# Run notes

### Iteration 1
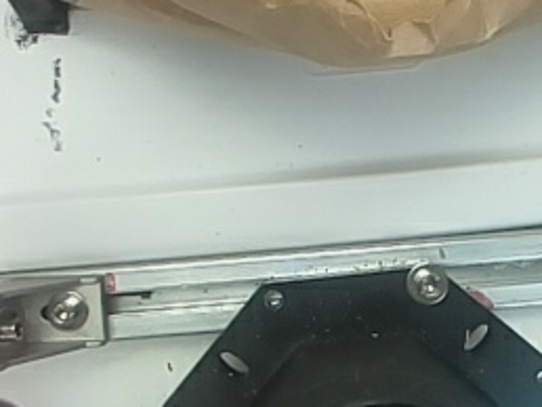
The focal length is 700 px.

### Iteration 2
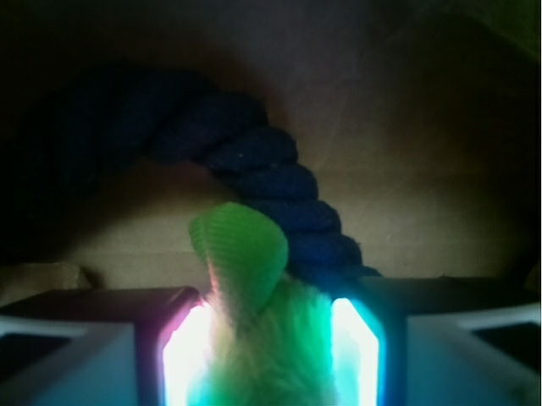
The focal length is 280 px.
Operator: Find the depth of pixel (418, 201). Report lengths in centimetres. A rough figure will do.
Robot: 9cm
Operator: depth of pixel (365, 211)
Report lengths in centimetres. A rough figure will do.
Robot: 9cm
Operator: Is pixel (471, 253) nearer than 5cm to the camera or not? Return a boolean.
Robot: False
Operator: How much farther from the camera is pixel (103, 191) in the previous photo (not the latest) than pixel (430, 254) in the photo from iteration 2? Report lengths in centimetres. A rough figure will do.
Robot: 20cm
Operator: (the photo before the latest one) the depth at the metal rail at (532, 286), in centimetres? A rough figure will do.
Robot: 29cm
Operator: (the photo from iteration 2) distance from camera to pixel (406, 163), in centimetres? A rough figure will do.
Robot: 8cm
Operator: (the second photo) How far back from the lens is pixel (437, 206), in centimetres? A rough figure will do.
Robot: 9cm
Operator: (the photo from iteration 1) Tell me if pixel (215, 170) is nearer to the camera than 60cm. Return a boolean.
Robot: True
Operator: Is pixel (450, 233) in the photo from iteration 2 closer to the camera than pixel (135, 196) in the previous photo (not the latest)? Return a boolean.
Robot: True
